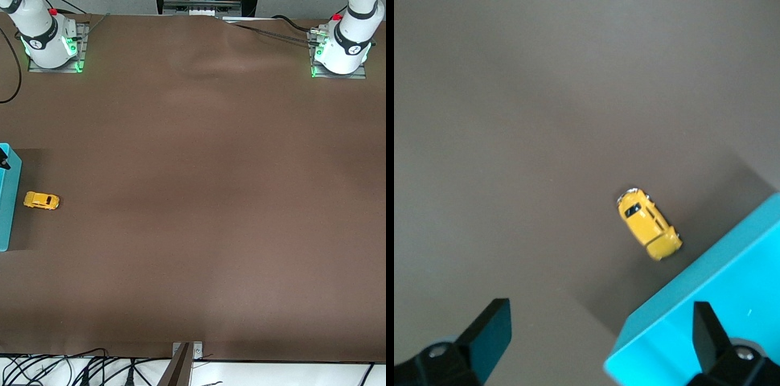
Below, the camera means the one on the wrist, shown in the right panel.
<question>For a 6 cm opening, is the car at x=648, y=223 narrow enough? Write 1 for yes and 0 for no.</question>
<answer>1</answer>
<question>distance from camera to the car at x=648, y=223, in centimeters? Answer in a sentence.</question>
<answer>From where the picture was taken, the car at x=648, y=223 is about 41.5 cm away.</answer>
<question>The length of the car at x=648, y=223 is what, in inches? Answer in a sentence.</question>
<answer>In the real world, the longest dimension of the car at x=648, y=223 is about 4.2 in.</answer>
